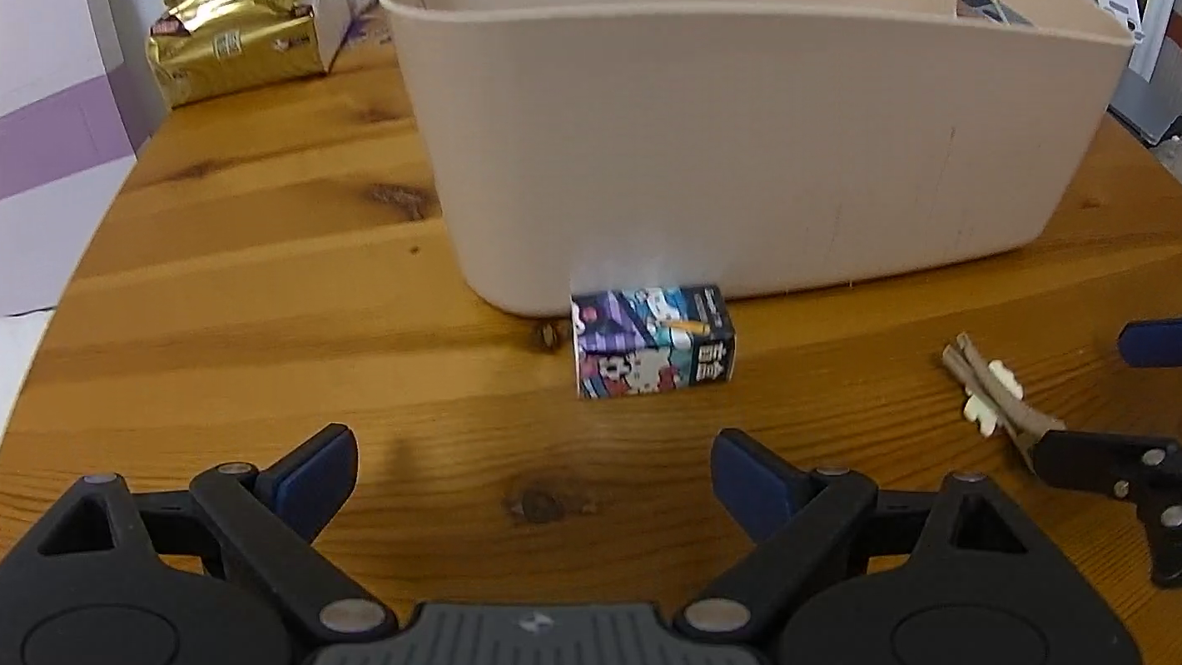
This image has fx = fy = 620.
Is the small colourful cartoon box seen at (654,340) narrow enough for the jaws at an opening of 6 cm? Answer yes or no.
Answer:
Yes
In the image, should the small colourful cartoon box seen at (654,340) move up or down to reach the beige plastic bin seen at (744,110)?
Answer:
Up
